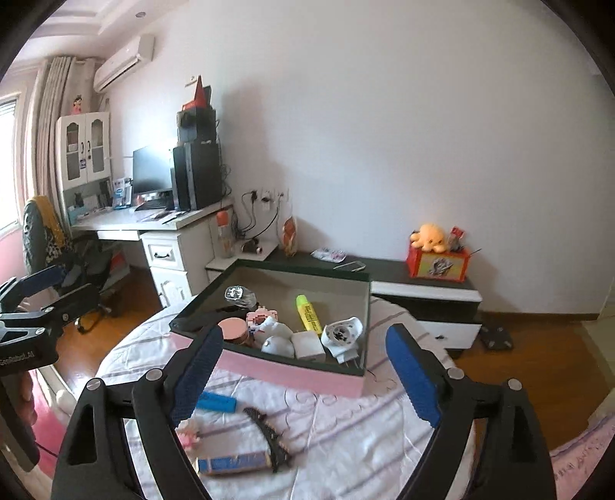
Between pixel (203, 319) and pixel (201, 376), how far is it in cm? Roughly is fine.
26 centimeters.

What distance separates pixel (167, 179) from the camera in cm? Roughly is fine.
129 centimeters.

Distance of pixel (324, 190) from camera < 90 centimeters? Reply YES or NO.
NO.

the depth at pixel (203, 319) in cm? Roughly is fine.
32 centimeters.

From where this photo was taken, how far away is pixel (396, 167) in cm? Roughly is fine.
112 centimeters.

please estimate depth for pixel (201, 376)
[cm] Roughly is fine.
8 centimeters.

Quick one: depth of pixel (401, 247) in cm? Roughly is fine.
129 centimeters.

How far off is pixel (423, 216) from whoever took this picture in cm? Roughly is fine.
118 centimeters.

